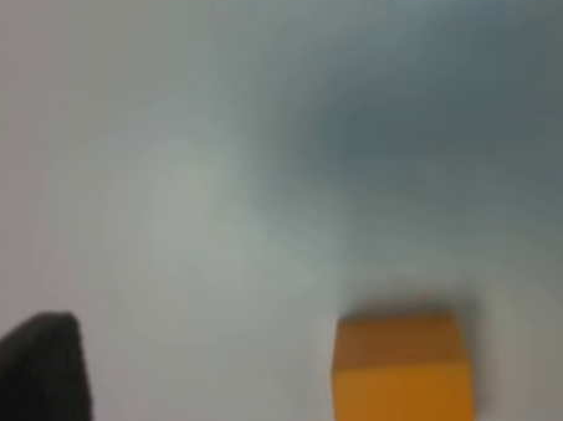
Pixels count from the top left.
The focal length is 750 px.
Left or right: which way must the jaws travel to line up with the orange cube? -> right
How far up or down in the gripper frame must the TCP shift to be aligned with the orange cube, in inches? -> 2.7 down
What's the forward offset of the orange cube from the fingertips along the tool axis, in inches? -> 2.6
